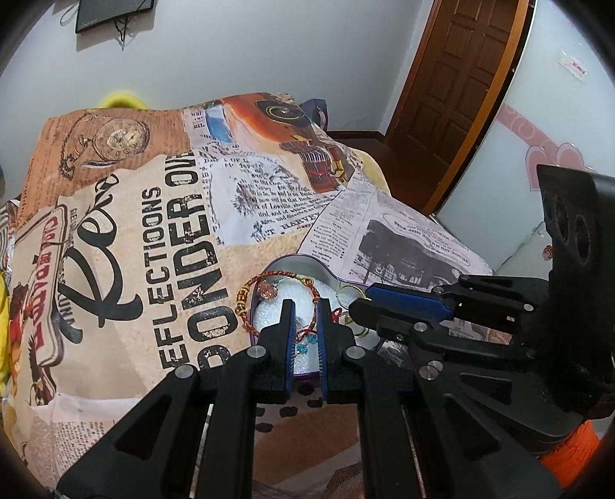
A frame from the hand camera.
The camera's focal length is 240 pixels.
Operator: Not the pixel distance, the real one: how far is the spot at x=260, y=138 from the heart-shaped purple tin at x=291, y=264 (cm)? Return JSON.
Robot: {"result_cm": 41.2}
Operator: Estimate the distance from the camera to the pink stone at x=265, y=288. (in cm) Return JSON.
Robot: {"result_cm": 16.6}
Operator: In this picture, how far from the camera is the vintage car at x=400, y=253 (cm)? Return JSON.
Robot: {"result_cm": 24.2}
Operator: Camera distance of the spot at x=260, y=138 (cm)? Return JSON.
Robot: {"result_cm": 48.6}
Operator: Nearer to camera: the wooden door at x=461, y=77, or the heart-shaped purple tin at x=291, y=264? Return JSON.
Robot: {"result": "heart-shaped purple tin"}
